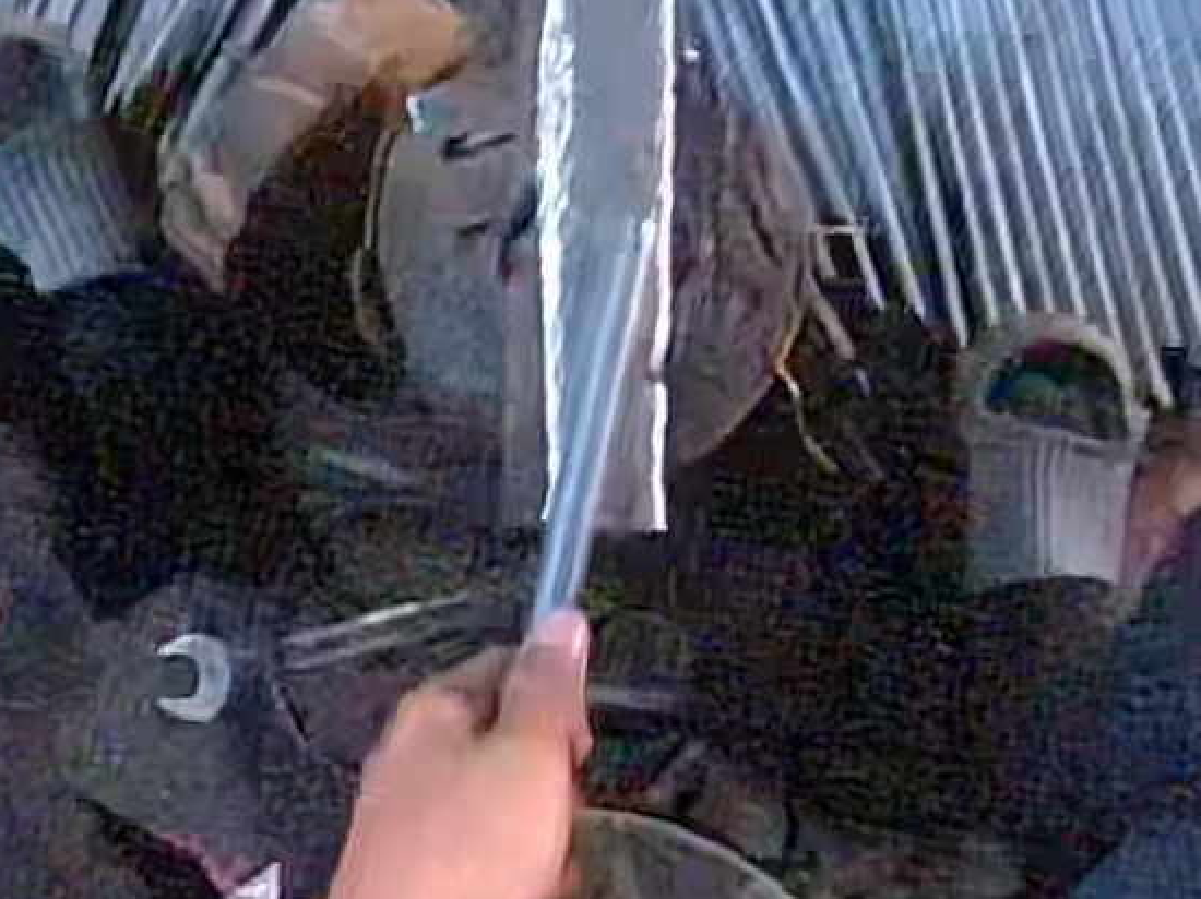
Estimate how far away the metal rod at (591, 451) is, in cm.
50.1
